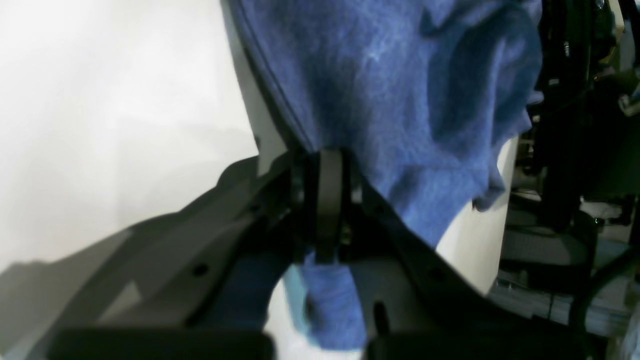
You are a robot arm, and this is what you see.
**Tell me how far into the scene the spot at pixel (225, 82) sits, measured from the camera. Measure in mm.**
100 millimetres

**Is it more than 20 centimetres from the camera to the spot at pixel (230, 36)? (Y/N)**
N

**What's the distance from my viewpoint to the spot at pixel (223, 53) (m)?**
0.098 metres

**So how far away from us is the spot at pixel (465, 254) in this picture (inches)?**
14.9 inches

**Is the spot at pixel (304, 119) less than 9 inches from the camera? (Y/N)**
Y

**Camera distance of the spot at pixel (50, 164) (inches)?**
2.7 inches

